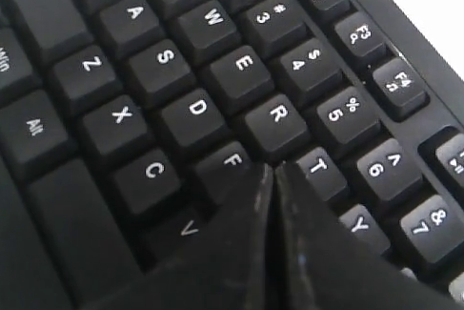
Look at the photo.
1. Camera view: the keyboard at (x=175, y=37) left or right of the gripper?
left
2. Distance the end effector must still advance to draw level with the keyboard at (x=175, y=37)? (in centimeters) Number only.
4.1
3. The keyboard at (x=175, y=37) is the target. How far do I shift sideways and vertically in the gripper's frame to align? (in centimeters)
left: 2.9, up: 3.9
